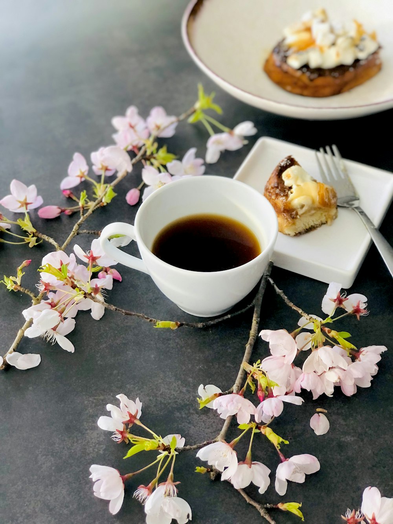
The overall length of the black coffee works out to seven centimetres.
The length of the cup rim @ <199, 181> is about nine centimetres.
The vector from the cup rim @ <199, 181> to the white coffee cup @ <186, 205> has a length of two centimetres.
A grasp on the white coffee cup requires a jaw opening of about eleven centimetres.
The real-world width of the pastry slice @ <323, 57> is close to ten centimetres.
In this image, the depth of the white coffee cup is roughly fifty-two centimetres.
